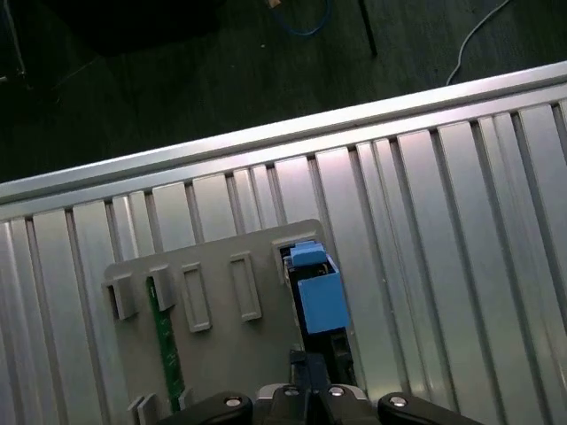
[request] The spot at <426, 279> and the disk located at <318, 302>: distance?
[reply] 196 millimetres
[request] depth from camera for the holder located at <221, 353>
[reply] 315 millimetres
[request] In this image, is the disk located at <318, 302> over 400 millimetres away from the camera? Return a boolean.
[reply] False
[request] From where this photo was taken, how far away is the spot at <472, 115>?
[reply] 329 millimetres
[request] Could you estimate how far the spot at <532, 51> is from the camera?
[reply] 1158 millimetres
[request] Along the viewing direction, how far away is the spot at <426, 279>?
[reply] 325 millimetres
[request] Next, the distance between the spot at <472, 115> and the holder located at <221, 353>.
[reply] 322 millimetres
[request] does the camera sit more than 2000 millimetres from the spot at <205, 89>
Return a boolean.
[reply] False
